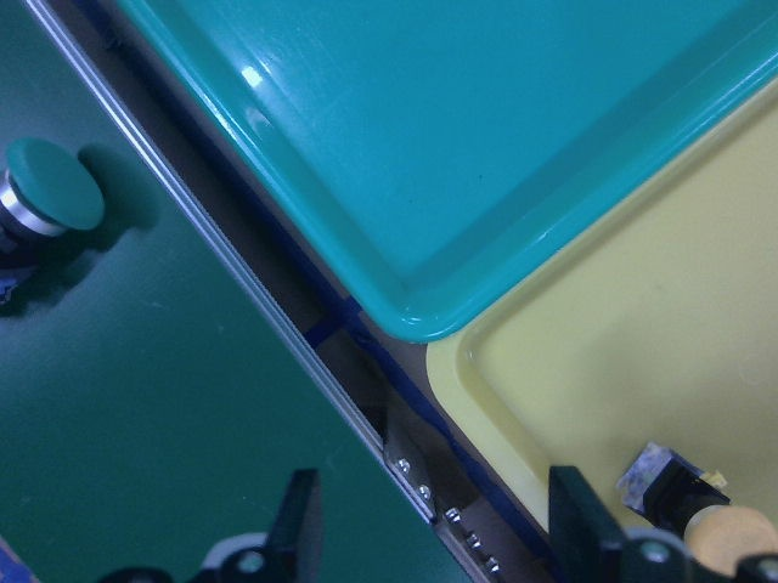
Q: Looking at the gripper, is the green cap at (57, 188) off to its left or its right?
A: In this image, the green cap at (57, 188) sits on the gripper's left.
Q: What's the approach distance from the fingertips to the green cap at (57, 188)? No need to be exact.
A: The fingertips would draw level with the green cap at (57, 188) after a forward move of 6cm.
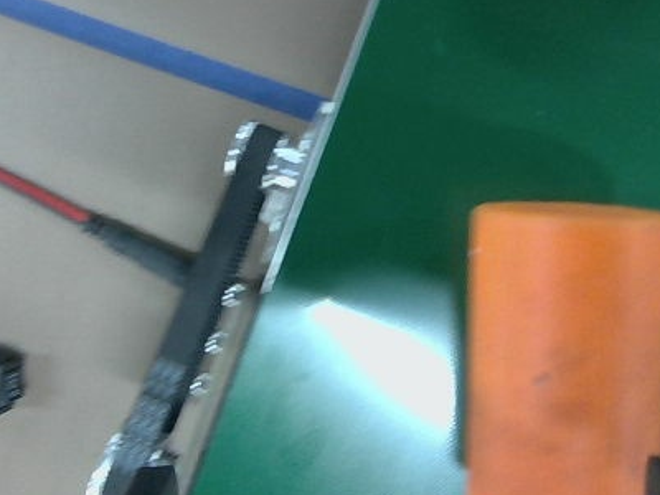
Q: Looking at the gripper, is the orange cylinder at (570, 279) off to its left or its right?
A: In this image, the orange cylinder at (570, 279) sits on the gripper's right.
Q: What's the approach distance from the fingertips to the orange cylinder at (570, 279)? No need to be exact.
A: The fingertips would draw level with the orange cylinder at (570, 279) after a forward move of 2cm.
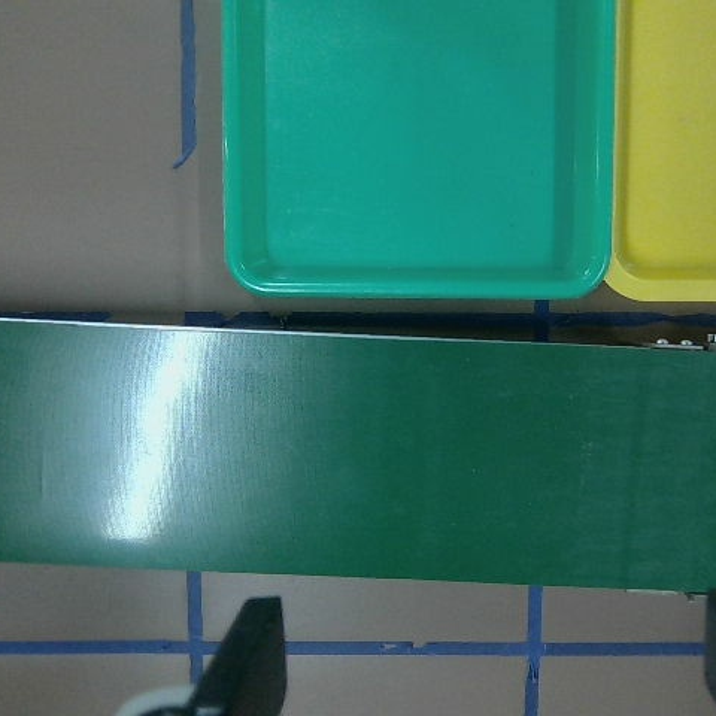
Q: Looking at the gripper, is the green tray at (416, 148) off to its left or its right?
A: In this image, the green tray at (416, 148) sits on the gripper's left.
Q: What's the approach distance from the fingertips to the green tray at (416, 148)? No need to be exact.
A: The fingertips would draw level with the green tray at (416, 148) after a forward move of 33cm.
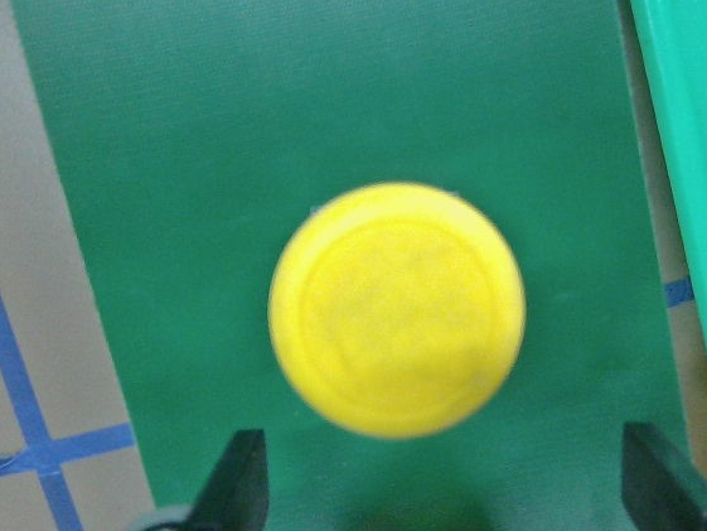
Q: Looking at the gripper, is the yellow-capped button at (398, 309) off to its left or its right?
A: In this image, the yellow-capped button at (398, 309) sits on the gripper's left.
